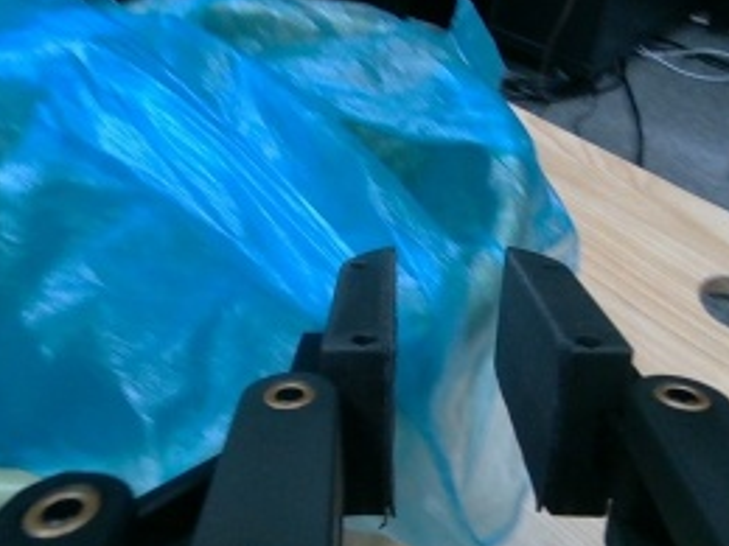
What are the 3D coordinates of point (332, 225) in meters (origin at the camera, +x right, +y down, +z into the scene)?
(-0.008, -0.012, 0.155)

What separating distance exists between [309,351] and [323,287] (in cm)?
5.6

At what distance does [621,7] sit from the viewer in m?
1.535

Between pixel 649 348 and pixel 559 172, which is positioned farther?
pixel 559 172

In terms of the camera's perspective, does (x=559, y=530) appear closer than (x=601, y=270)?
Yes

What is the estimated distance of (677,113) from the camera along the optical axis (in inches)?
64.37

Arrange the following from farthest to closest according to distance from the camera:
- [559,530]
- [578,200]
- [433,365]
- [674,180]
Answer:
[674,180] > [578,200] > [559,530] > [433,365]

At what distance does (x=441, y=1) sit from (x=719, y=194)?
88.5cm

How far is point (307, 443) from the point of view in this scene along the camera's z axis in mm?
62

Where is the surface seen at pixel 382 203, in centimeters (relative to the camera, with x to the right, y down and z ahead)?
(0.5, -1.8, 15.9)

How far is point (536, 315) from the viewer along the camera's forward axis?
3.31 inches

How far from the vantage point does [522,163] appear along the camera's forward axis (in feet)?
0.568

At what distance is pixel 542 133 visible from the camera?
1.742ft

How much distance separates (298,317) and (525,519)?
0.218 metres

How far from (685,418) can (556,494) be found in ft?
0.074

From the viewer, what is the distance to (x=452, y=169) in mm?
177

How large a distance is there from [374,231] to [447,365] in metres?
0.045

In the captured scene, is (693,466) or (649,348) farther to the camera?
(649,348)

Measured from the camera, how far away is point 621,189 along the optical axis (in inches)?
18.75

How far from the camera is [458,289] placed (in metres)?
0.128

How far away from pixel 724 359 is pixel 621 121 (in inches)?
55.69

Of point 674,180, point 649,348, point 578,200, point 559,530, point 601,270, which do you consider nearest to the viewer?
point 559,530

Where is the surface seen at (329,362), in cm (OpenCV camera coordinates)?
(-0.4, 1.1, 7.5)
